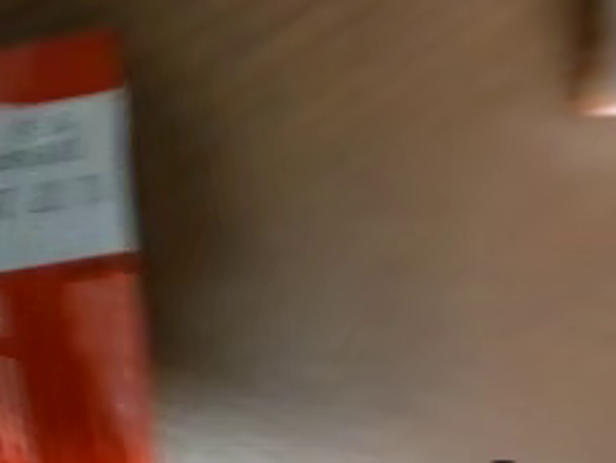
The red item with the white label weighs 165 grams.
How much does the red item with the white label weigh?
It weighs 165 grams.
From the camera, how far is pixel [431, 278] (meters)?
0.153
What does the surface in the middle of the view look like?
A plain brown surface
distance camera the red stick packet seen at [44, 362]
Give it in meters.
0.126
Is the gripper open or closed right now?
I can't tell, because the gripper's fingers aren't clearly visible in this photo.
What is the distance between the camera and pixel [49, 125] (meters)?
0.127
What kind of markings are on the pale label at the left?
It has rows of dark, blurry printing that can't be read.
